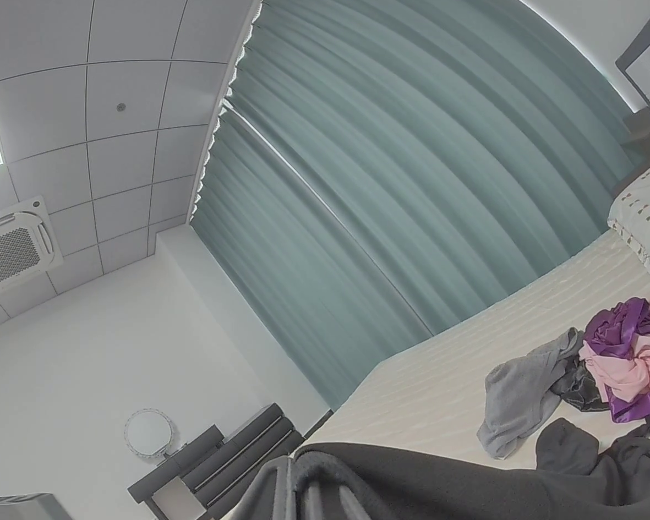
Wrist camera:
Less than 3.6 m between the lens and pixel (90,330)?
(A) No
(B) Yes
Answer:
B
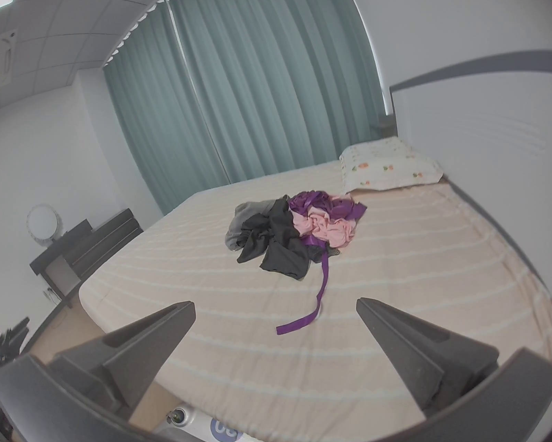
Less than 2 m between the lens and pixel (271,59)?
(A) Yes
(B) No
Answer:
A
